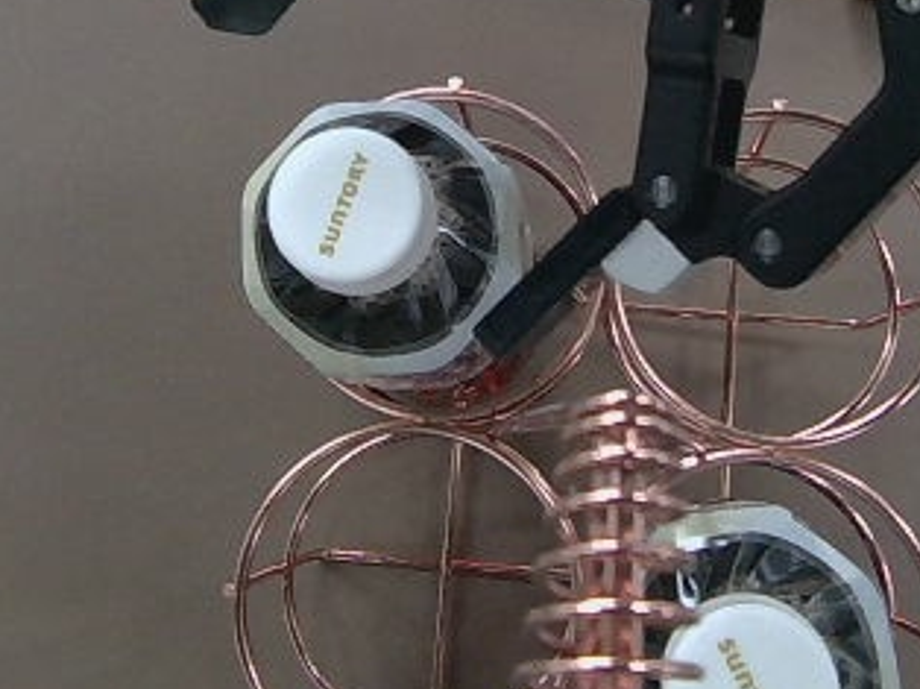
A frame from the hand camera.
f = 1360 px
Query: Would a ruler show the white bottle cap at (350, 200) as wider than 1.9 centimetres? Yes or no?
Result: Yes
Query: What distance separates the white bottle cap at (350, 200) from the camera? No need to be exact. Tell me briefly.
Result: The white bottle cap at (350, 200) lies at roughly 26 centimetres from the camera.
